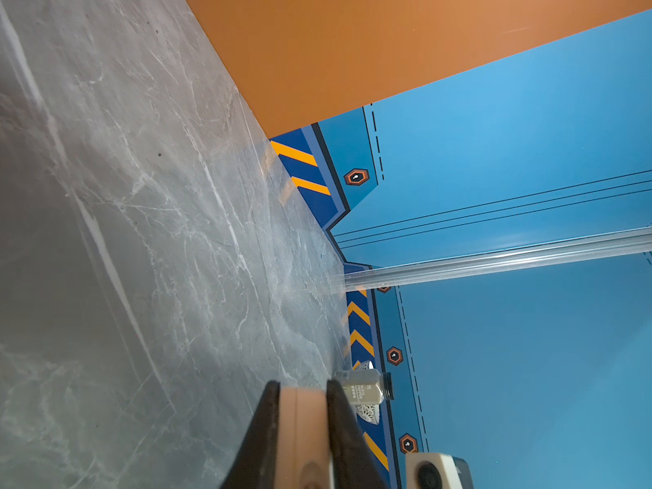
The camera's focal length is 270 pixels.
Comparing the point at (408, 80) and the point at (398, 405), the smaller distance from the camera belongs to the point at (408, 80).
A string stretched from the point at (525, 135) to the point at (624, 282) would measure 56.5 centimeters.
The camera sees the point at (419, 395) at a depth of 75.3 centimeters.
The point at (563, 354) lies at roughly 71.1 centimeters from the camera.
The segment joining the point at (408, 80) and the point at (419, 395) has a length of 70.9 centimeters.
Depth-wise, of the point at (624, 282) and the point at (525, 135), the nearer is the point at (525, 135).
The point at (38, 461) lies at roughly 10.1 centimeters from the camera.
